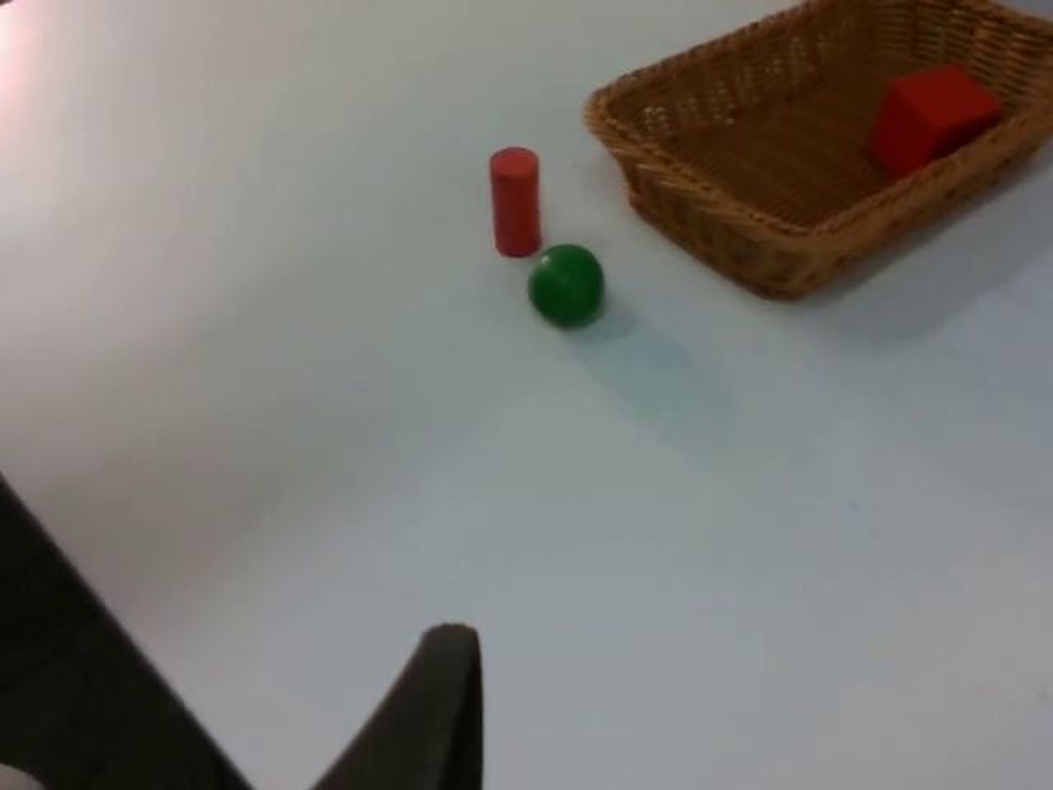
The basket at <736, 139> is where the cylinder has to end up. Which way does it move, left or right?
Right.
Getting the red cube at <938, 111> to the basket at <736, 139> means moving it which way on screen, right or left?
Left.
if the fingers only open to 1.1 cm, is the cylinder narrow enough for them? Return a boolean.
False
